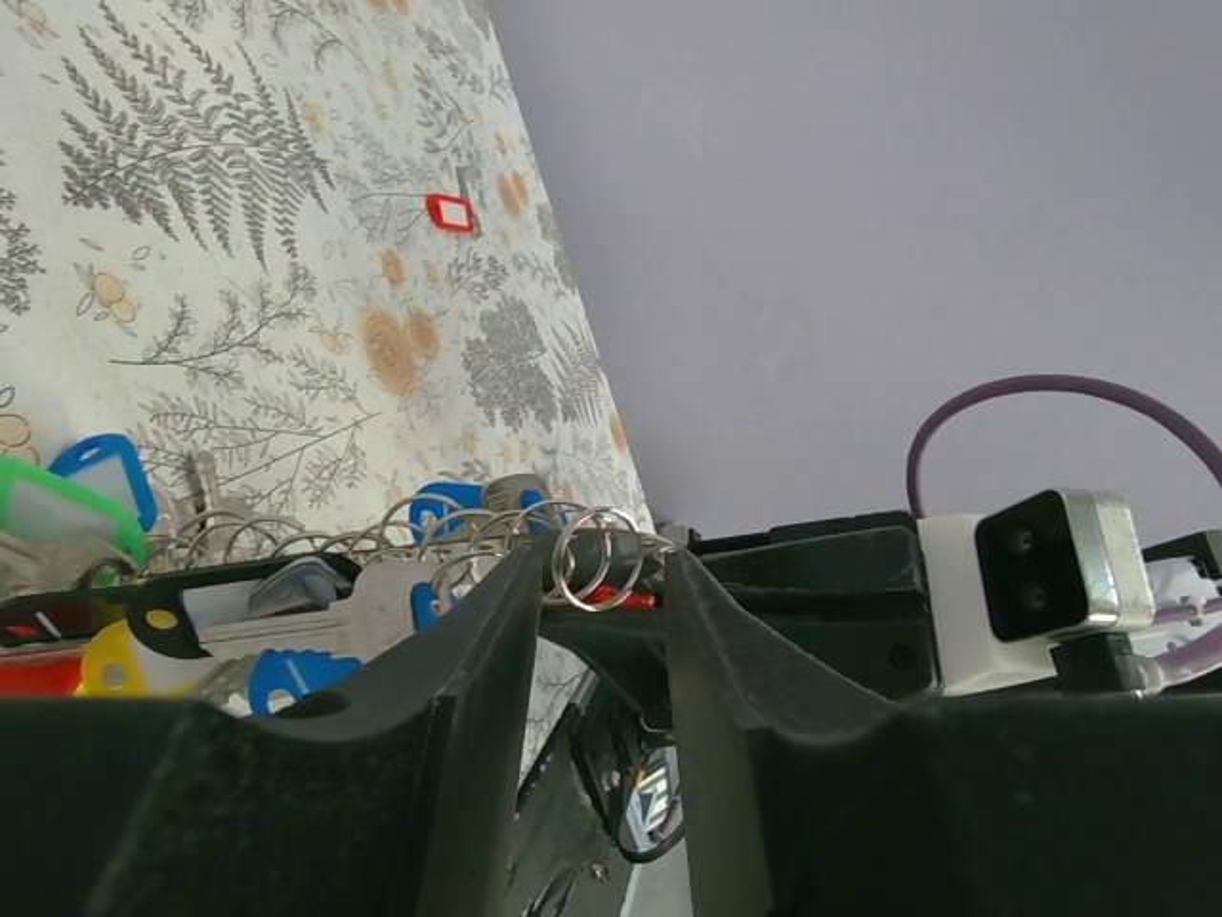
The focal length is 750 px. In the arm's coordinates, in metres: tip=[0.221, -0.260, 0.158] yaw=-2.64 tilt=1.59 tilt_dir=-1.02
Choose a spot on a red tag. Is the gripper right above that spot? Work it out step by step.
Red tag: pixel (451, 214)
Spot straight below the gripper: (68, 689)
Offset right in the picture ≈ 0.071 m
Offset up in the picture ≈ 0.360 m
Picture right, in the arm's axes = (cos(yaw), sin(yaw)) = (cos(-2.64), sin(-2.64)) = (-0.877, -0.481)
Picture up, in the arm's axes = (-sin(yaw), cos(yaw)) = (0.481, -0.877)
Move = offset right * picture right + offset up * picture up = 0.071 * (-0.877, -0.481) + 0.360 * (0.481, -0.877) = (0.111, -0.350) m
Target = tip + move = (0.221, -0.260) + (0.111, -0.350) = (0.332, -0.610) m
Length of the move = sqrt(0.111^2 + (-0.350)^2) = 0.367 m
Lined up (within 0.02 m)? 0.367 >= 0.02, so no
